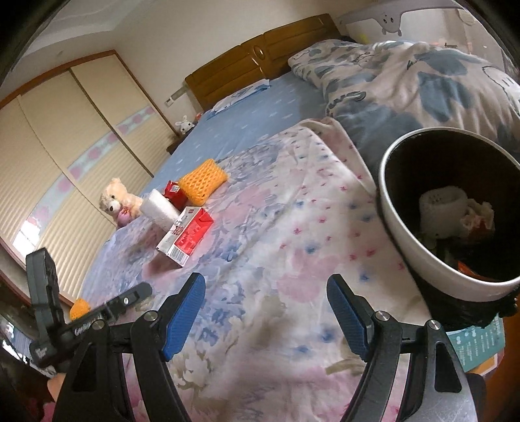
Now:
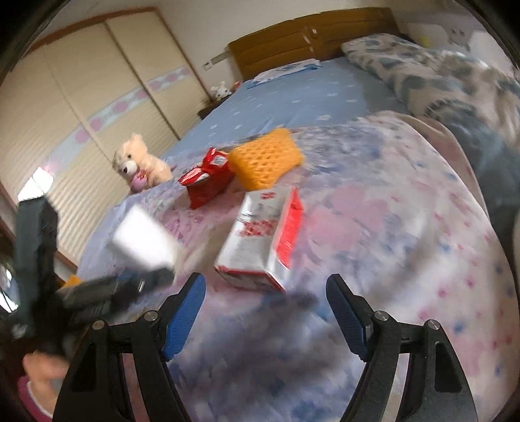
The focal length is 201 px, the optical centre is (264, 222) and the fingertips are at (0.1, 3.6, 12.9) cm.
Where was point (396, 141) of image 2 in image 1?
[291, 145]
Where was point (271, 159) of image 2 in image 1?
[202, 181]
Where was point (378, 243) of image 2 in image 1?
[259, 214]
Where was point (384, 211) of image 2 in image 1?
[267, 195]
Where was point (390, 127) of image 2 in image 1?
[292, 135]
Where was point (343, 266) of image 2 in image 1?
[238, 232]
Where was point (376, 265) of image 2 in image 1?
[256, 226]
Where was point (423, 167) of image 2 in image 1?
[303, 158]
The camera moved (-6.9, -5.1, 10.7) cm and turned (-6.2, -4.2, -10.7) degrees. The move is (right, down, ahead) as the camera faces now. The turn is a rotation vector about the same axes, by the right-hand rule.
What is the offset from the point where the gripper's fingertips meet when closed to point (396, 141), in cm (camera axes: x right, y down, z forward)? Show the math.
Same point in image 1: (291, 145)
Lens distortion: too large to triangulate
Estimated depth ≈ 19.3 cm
Right of the camera ≈ 16.3 cm
Down from the camera ≈ -10.1 cm
Offset = (right, down, depth) - fingertips = (16.3, -10.1, 19.3) - (0.1, 3.6, 12.9) = (16.2, -13.7, 6.4) cm
Between the fingers? no
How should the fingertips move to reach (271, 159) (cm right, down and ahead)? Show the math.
Same point in image 1: (202, 181)
Lens distortion: too large to triangulate
Estimated depth ≈ 20.4 cm
Right of the camera ≈ 0.7 cm
Down from the camera ≈ -6.6 cm
Offset = (right, down, depth) - fingertips = (0.7, -6.6, 20.4) - (0.1, 3.6, 12.9) = (0.6, -10.2, 7.5) cm
Between the fingers? no
